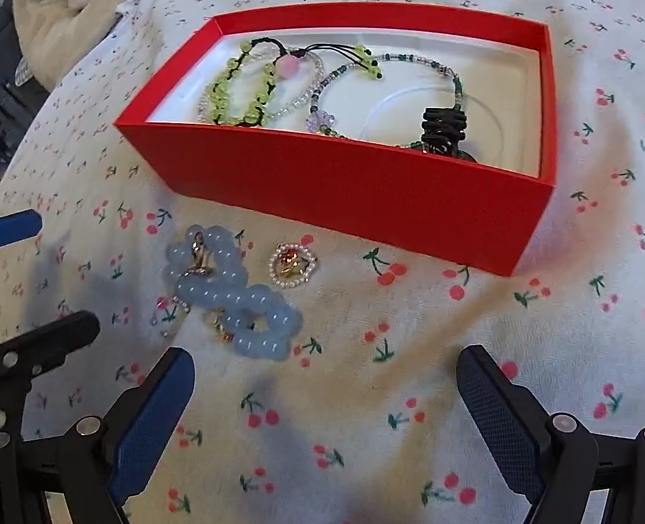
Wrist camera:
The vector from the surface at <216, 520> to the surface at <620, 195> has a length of 9 inches.
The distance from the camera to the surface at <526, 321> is 4 inches.
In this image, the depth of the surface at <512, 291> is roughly 5 inches.
